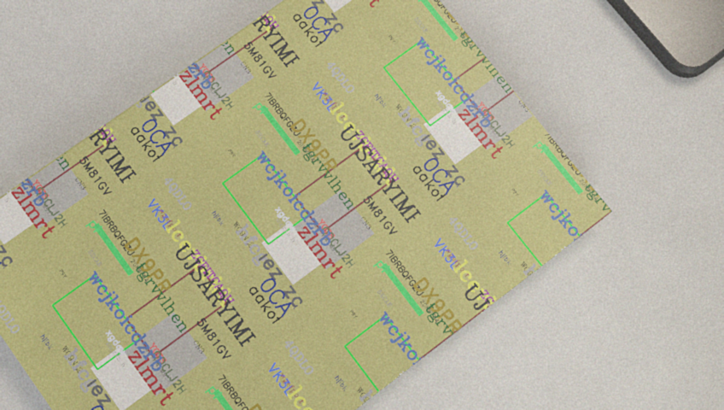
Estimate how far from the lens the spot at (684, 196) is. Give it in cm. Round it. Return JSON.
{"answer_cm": 39}
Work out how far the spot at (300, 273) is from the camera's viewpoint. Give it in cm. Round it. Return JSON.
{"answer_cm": 36}
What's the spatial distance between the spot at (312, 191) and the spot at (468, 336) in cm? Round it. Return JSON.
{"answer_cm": 7}
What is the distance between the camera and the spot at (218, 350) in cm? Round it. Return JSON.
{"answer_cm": 36}
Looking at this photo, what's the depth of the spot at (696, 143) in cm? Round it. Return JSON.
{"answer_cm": 39}
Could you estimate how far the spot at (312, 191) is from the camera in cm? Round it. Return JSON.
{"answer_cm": 37}
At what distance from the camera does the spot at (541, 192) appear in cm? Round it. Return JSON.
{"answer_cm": 37}
